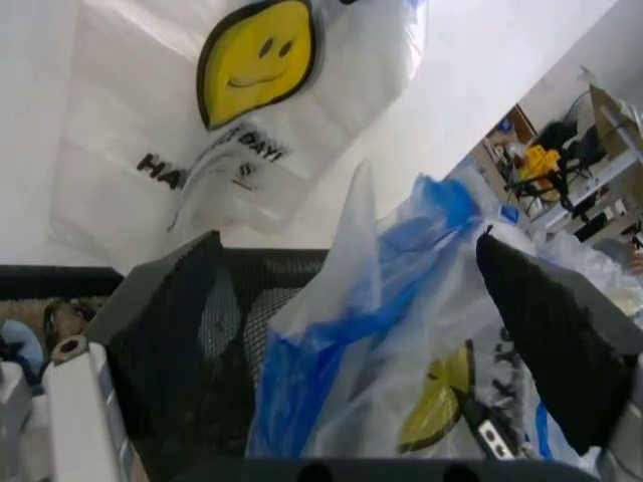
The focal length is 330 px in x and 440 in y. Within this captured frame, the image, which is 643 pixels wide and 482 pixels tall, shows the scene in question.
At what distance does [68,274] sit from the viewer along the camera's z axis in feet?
1.413

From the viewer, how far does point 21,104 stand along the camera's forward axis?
0.886 ft

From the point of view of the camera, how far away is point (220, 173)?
39.0cm

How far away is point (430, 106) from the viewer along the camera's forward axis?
1.659ft

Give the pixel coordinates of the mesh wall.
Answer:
(181, 331)

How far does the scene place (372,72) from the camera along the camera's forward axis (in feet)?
1.126

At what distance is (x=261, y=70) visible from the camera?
0.955ft

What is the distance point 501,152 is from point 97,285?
3.878m

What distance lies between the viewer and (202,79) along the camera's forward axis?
0.789 ft

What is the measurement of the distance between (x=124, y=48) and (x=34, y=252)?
277 mm

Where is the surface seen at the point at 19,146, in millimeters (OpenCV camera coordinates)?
(-273, -67, 292)

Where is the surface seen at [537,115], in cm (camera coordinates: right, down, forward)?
(244.9, -109.5, 367.5)

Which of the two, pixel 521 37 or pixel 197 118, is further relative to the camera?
pixel 521 37

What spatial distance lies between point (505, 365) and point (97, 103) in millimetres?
348

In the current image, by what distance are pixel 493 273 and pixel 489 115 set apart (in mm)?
571

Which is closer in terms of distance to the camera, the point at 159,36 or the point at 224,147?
the point at 159,36

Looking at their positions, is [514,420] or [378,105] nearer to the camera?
[514,420]

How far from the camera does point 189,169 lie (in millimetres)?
275
